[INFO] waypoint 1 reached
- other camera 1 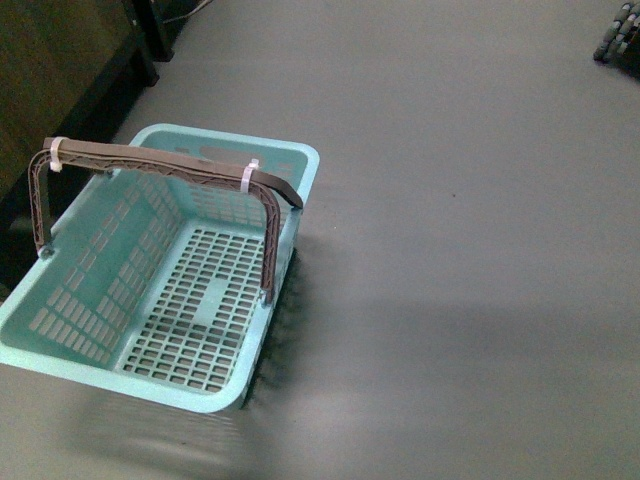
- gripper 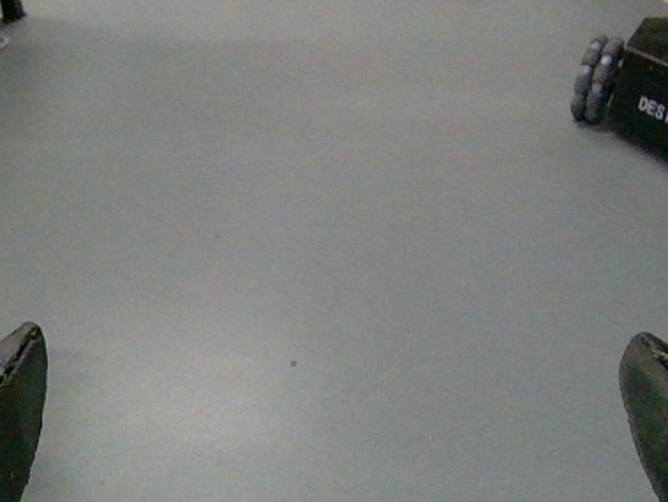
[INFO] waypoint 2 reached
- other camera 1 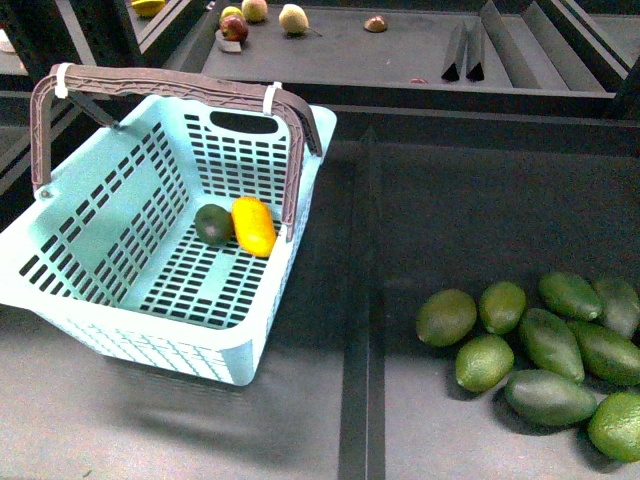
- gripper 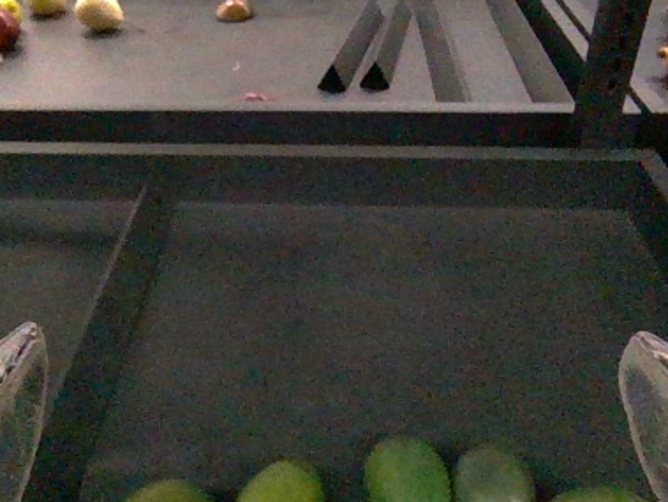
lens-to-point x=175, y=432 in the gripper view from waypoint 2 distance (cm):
58.8
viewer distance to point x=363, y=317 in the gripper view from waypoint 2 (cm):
70.7
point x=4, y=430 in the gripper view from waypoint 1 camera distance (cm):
8.3
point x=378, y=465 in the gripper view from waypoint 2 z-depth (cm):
52.3
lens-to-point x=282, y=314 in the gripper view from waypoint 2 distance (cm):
70.9
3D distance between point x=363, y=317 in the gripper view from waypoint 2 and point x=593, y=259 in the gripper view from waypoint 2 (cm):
27.3
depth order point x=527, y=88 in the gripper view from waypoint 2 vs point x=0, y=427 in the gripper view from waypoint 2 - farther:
point x=527, y=88 in the gripper view from waypoint 2
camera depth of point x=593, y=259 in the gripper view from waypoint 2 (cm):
79.2
